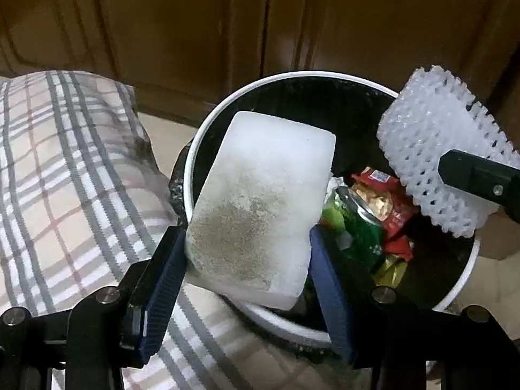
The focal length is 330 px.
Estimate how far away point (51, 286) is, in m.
0.17
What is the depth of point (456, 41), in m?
0.46
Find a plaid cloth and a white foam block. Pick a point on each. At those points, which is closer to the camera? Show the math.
Plaid cloth: at (24, 190), depth ≈ 20.0 cm
White foam block: at (262, 195), depth ≈ 12.4 cm
Comparison: 12.4 < 20.0
Closer to the camera: white foam block
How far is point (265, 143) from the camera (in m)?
0.14
